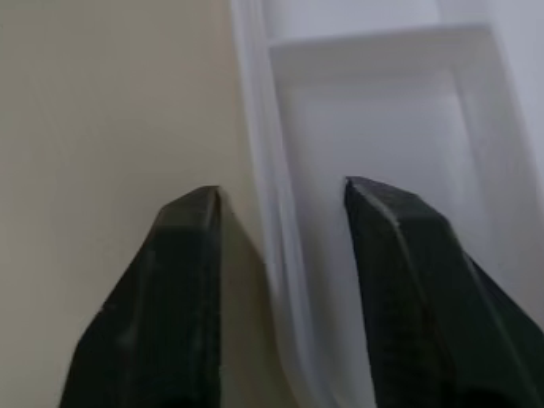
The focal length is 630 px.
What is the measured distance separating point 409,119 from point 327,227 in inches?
0.95

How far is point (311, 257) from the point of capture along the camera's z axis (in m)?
0.096

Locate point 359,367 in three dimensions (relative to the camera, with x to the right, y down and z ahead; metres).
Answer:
(0.012, 0.023, 0.093)

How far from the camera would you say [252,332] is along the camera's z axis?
0.315 ft

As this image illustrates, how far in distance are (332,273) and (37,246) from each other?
0.153ft

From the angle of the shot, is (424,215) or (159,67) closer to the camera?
(424,215)

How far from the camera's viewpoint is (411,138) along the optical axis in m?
0.105

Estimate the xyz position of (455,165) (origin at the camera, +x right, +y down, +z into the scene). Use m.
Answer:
(0.030, -0.006, 0.106)

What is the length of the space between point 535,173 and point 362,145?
0.029 meters

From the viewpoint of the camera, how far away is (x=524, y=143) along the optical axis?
10.8 centimetres

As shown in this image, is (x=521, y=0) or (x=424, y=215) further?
(x=521, y=0)

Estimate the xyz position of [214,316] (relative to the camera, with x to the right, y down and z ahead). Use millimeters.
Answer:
(-7, 13, 74)

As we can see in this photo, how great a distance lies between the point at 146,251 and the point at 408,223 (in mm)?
32

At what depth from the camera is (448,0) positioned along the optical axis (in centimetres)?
11.1

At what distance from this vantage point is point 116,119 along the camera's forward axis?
0.104 m

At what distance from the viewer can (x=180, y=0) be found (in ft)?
0.356

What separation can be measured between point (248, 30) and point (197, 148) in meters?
0.024

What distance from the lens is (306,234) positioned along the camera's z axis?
0.097m

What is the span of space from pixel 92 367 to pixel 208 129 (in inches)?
1.95

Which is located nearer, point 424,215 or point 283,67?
point 424,215

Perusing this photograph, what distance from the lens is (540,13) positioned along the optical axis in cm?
11.3
